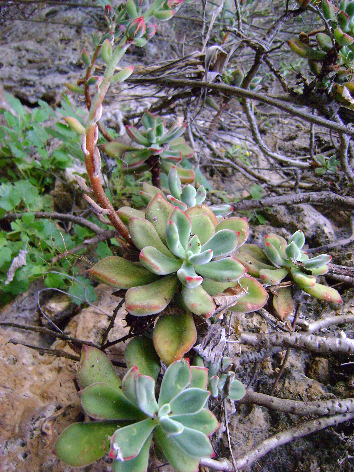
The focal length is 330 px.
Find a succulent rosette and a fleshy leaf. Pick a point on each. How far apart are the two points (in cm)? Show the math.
Succulent rosette: pixel (288, 266), depth ≈ 26.9 cm
Fleshy leaf: pixel (121, 273), depth ≈ 22.5 cm
Gap across the image ≈ 12.9 cm
Depth gap = 26.9 - 22.5 = 4.4 cm
Distance = √(gap across the image² + depth gap²) = √(12.9² + 4.4²) = 13.6 cm
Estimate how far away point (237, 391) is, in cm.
23.0
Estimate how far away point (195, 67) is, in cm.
37.6
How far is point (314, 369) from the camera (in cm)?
28.2
